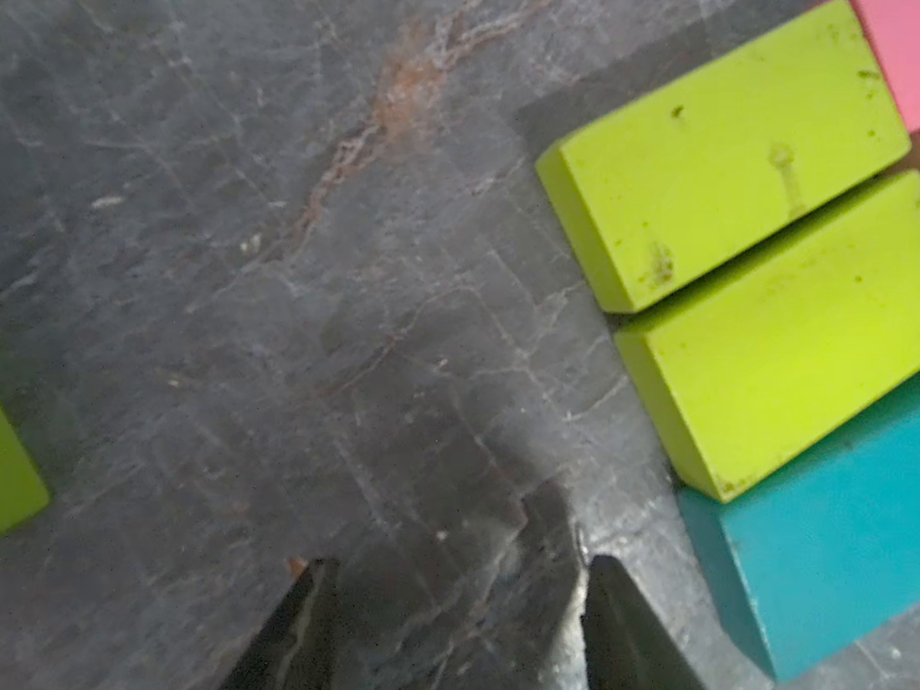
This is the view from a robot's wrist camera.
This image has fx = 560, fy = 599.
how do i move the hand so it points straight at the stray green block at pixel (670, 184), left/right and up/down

3.6 centimetres to the right; 5.9 centimetres up.

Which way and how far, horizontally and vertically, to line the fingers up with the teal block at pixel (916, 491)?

8.0 centimetres to the right; 1.3 centimetres up.

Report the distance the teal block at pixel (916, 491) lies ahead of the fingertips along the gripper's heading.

Approx. 1.0 centimetres.

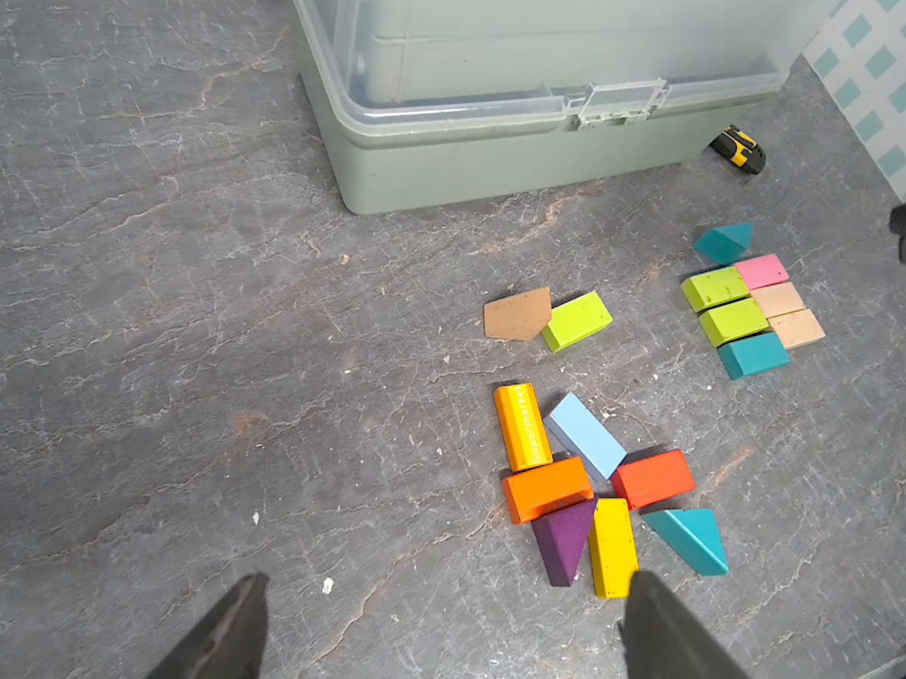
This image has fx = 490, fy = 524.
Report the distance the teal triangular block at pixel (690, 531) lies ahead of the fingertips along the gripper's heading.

Approx. 18.5 centimetres.

